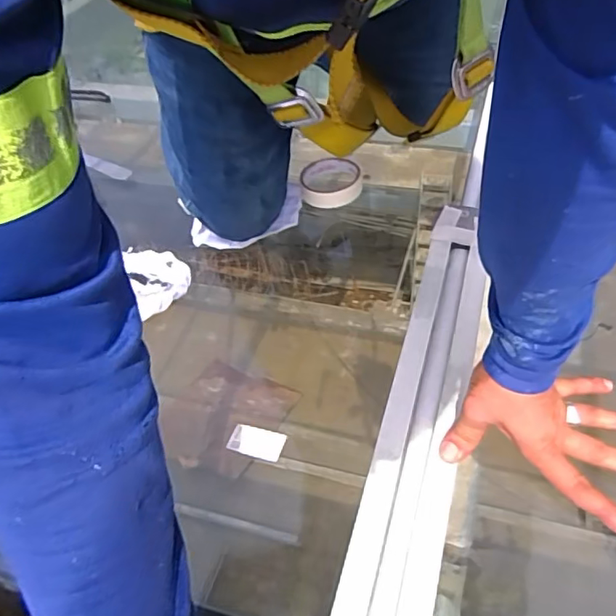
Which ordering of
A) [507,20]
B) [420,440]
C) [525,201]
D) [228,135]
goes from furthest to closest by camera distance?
[228,135] → [420,440] → [525,201] → [507,20]

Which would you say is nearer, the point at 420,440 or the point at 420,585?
the point at 420,585

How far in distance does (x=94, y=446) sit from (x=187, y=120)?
379mm

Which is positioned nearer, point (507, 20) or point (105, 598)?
point (507, 20)

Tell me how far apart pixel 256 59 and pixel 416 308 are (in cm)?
34.7

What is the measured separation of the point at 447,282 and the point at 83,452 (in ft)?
1.41

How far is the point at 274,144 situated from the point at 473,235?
259 mm

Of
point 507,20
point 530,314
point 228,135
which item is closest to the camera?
point 507,20

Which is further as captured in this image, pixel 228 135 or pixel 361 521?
pixel 228 135

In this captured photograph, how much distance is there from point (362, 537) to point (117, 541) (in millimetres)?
210

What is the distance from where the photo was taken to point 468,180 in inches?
27.94

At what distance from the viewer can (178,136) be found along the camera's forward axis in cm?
58.5

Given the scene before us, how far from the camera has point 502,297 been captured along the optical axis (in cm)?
36.8

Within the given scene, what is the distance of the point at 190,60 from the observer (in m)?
0.52

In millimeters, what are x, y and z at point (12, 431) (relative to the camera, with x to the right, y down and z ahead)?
(-131, 53, 266)

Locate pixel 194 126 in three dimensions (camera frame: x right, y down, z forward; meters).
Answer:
(-0.116, -0.191, 0.558)

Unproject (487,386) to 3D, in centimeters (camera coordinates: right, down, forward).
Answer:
(14.5, 6.2, 42.6)

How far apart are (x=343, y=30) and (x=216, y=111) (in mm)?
315

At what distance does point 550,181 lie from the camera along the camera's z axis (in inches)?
10.01

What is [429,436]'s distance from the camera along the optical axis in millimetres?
489

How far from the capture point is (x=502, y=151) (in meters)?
0.26

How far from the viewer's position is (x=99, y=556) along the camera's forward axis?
287 mm

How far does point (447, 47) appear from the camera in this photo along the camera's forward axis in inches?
24.68
